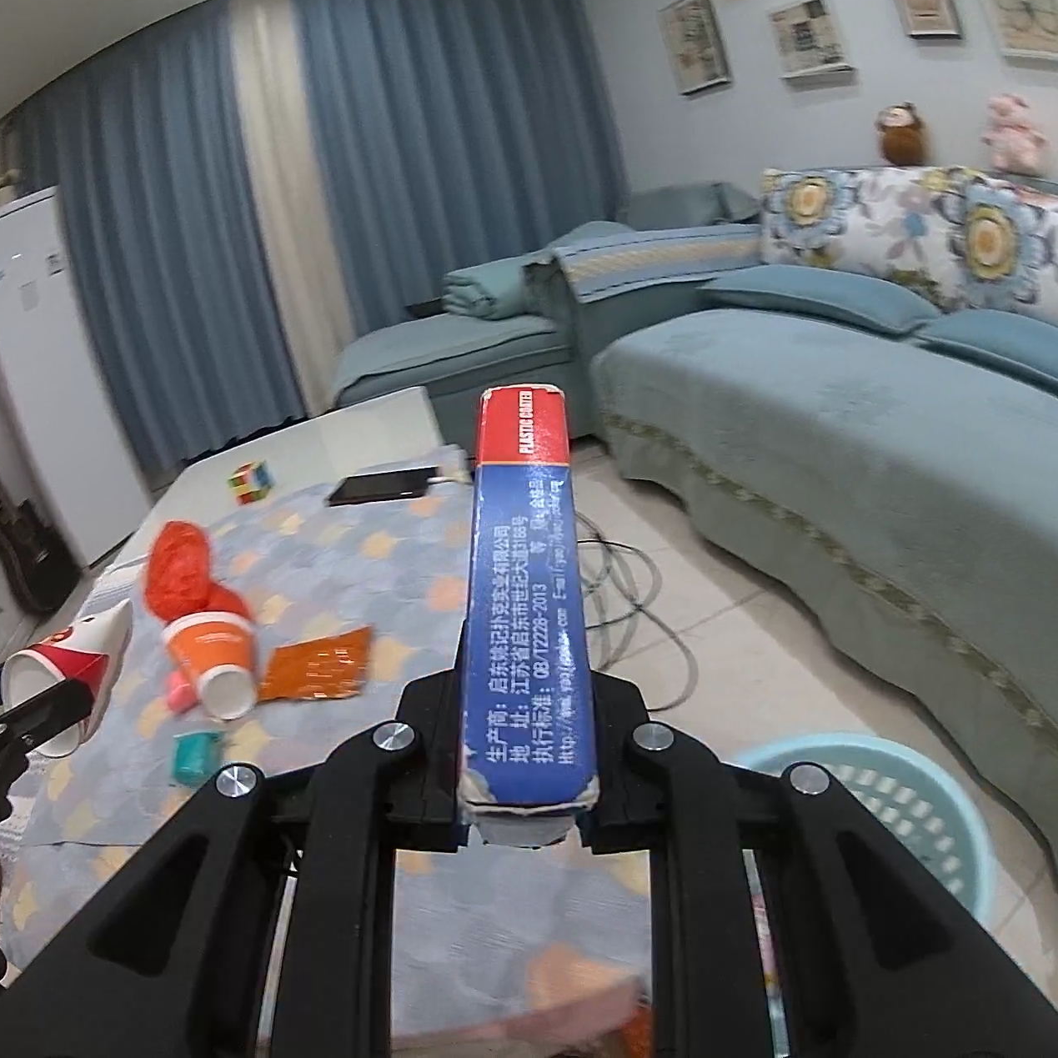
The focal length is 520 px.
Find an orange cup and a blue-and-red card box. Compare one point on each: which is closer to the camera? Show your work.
Orange cup: pixel (212, 650), depth ≈ 38.8 cm
Blue-and-red card box: pixel (529, 599), depth ≈ 7.8 cm
Depths: 7.8 < 38.8
Answer: blue-and-red card box
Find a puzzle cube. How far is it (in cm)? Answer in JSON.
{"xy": [252, 481], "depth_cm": 82.1}
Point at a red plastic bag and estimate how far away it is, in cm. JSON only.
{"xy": [178, 566], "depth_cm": 44.6}
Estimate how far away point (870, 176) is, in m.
0.847
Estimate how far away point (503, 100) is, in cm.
189.9
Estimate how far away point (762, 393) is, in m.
0.766
